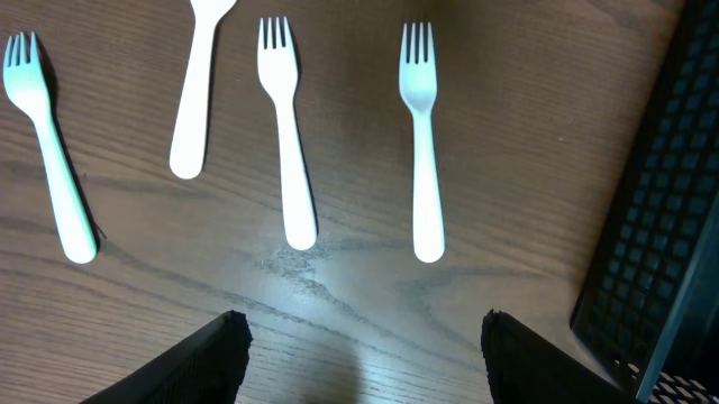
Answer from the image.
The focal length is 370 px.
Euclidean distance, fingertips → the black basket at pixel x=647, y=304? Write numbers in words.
Twenty centimetres.

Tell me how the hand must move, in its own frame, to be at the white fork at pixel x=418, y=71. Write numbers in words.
Right by four centimetres; up by four centimetres; forward by nineteen centimetres.

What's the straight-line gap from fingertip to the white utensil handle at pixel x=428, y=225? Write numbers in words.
Seventeen centimetres.

